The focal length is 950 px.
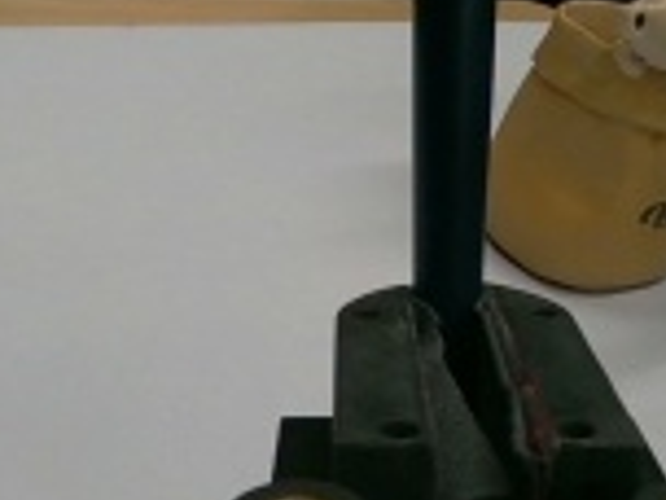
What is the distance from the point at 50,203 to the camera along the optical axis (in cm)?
29.2

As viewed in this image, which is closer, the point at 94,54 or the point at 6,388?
the point at 6,388

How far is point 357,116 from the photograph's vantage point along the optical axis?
1.337 feet

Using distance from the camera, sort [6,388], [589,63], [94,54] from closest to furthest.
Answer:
1. [6,388]
2. [589,63]
3. [94,54]

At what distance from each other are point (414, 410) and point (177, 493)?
134 millimetres

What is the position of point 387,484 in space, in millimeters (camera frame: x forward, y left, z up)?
(76, -4, -19)

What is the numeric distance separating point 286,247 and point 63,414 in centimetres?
10.6

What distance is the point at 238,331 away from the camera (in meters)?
0.259

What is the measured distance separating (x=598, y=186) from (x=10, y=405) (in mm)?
187

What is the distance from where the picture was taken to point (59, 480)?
7.83 inches

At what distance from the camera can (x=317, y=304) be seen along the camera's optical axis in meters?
0.279

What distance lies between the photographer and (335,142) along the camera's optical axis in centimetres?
38.0

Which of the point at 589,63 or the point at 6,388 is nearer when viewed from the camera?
the point at 6,388

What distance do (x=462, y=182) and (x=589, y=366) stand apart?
0.023m

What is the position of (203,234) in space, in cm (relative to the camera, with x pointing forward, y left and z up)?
(29.8, 4.0, 0.4)

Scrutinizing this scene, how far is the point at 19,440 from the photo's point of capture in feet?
0.676

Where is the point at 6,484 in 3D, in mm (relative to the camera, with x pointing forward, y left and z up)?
(195, 68, -49)

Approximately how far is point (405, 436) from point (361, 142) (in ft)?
1.020

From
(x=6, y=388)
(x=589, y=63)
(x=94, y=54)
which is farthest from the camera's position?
(x=94, y=54)

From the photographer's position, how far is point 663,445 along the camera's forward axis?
0.259 metres

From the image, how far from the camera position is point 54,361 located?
0.231m

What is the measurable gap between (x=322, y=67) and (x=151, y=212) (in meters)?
0.173
